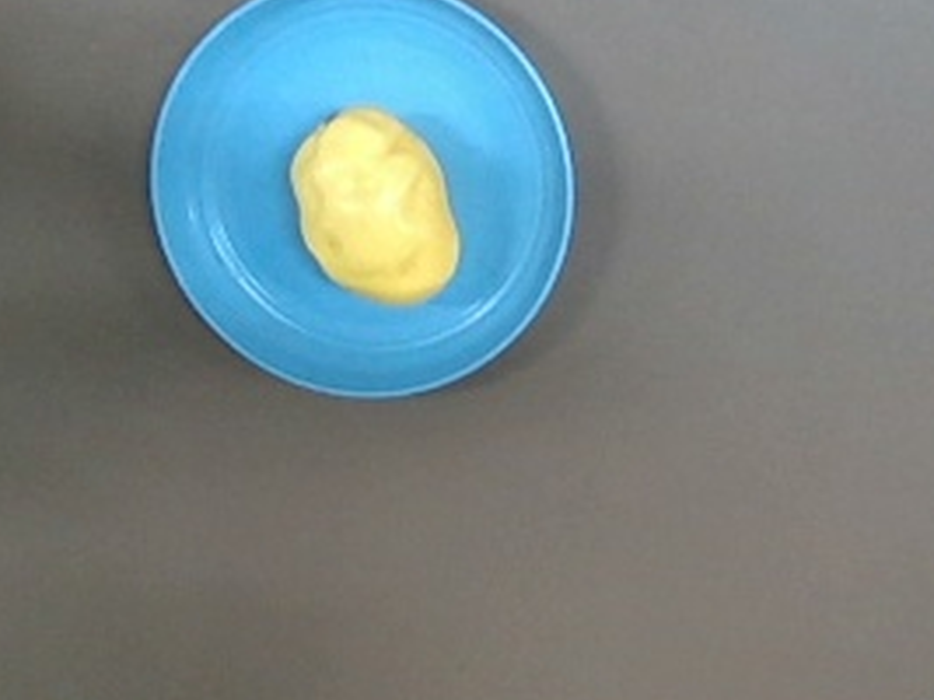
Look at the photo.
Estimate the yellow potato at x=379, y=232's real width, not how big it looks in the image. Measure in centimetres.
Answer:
6.5
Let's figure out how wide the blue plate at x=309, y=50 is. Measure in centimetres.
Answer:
19.8
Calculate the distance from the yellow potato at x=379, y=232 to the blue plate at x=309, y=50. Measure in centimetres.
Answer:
9.7
